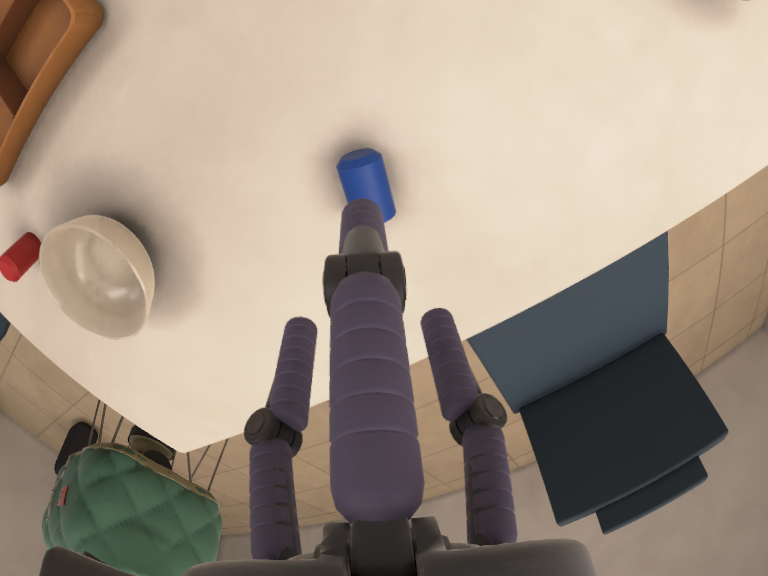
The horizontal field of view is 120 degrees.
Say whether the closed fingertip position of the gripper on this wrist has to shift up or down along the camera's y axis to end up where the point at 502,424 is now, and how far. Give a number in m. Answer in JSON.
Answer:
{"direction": "down", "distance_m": 0.035}

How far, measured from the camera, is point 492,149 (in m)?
0.219

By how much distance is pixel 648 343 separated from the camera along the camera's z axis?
0.760 meters

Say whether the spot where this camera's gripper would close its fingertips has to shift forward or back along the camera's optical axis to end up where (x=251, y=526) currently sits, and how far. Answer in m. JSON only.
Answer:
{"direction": "back", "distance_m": 0.052}

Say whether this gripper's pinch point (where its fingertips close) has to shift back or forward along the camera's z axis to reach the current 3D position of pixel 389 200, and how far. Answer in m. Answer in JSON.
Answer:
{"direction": "forward", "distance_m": 0.081}

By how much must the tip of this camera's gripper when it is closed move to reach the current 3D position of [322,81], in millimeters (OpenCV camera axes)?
(-30, -128, 54)

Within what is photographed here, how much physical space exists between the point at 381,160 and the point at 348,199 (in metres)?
0.030

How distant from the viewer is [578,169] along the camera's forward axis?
228 mm

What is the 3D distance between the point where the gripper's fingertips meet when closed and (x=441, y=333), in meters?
0.029

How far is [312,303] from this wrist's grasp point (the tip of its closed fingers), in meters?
0.160

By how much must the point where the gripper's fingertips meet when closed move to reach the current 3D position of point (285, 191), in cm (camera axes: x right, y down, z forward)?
(-5.8, -7.1, 9.4)

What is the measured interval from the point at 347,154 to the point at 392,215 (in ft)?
0.151

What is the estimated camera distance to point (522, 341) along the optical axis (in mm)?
715

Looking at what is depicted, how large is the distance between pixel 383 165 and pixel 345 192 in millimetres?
27

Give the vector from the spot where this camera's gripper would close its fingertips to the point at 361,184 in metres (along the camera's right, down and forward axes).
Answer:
(-0.007, -0.066, 0.068)

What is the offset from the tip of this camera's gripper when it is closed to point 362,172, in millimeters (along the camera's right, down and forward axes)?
(-6, -72, 63)

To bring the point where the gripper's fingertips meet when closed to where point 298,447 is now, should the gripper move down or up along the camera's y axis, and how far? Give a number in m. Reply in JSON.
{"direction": "down", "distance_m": 0.045}

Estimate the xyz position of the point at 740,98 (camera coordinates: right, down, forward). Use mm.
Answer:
(316, -168, 181)

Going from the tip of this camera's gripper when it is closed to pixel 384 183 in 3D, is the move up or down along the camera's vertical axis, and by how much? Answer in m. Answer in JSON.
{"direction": "up", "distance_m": 0.069}

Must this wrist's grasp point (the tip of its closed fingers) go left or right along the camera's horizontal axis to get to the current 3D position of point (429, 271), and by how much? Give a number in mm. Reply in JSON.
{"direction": "right", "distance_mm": 40}
